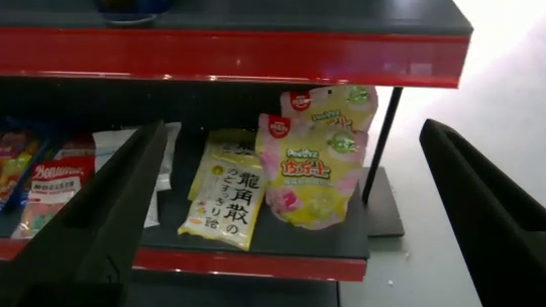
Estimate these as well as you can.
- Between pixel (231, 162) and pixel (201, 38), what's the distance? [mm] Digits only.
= 431
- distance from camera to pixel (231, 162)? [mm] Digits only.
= 680
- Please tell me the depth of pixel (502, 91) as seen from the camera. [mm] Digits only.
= 1645
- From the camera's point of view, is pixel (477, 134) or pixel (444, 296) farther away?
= pixel (477, 134)
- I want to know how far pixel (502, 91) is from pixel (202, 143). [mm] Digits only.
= 1598
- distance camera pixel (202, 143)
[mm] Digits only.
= 748
